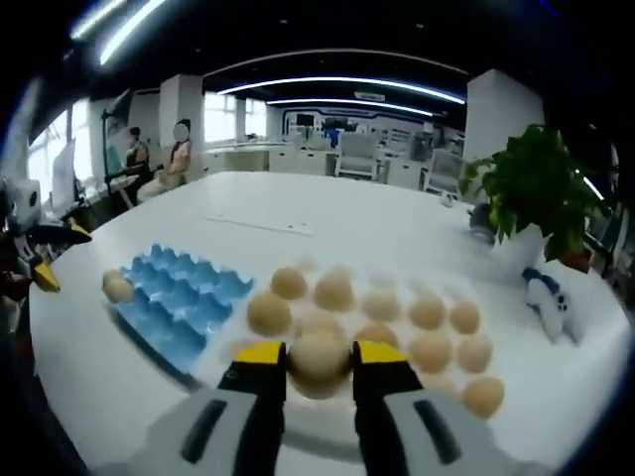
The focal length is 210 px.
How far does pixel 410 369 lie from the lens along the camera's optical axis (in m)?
0.07

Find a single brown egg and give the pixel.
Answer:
(117, 288)

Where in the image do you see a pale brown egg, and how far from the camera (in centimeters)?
[318,360], 9.9 centimeters

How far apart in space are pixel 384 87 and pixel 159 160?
5993 millimetres

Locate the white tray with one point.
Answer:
(298, 428)

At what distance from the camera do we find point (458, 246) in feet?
1.38

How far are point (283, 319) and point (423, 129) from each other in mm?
7561

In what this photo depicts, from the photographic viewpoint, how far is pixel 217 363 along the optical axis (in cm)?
14.2

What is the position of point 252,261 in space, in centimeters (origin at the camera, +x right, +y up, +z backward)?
(-11.1, -2.6, -32.9)

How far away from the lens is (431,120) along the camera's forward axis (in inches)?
203.16

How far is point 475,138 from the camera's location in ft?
7.21

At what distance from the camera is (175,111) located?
2671mm

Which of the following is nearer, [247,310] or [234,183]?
[247,310]

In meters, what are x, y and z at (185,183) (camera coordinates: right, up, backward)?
(-1.503, 0.688, -1.896)

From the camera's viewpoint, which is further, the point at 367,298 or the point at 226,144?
the point at 226,144

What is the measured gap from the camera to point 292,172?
258.0cm

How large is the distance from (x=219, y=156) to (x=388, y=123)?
555.4 centimetres

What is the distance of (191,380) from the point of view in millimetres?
144

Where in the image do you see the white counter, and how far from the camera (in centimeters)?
[327,218], 50.2 centimeters

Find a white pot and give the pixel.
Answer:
(520,252)

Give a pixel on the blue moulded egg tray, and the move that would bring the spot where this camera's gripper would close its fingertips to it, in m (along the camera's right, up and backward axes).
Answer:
(183, 302), offset (-0.178, -0.014, -0.080)

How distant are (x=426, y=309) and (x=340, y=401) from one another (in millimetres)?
128

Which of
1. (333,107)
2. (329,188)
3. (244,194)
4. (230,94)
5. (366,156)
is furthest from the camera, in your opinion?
(333,107)
